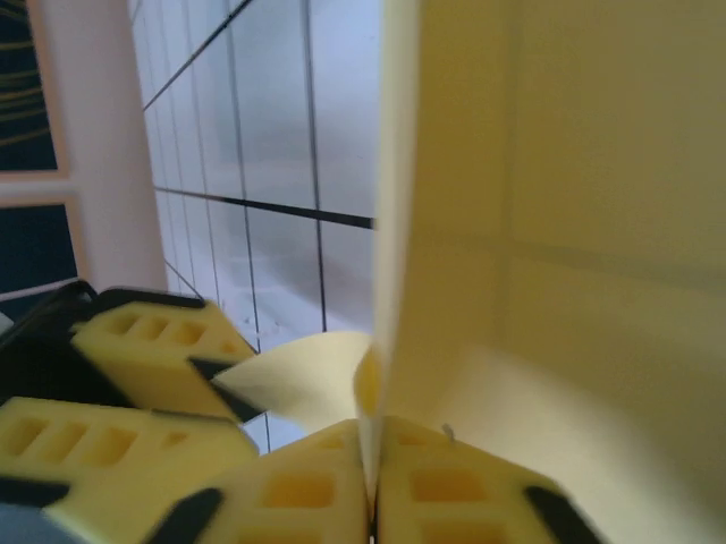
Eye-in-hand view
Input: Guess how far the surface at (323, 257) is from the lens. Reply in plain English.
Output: 7.4 inches.
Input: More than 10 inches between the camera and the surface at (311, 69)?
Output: No
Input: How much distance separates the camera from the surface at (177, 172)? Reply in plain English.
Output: About 17.4 inches.
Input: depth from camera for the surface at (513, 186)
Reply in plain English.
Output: 3.9 inches, roughly.
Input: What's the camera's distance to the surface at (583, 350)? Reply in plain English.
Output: Depth: 3.6 inches.
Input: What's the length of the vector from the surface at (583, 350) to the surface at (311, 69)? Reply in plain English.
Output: Estimated: 5.5 inches.
